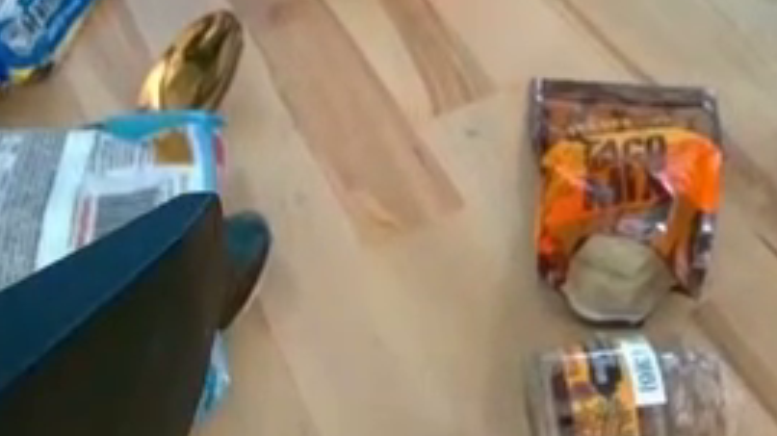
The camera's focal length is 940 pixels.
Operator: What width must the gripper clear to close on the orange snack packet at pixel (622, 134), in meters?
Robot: about 0.063 m
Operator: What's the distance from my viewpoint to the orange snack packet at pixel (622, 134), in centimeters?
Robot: about 37.8 cm
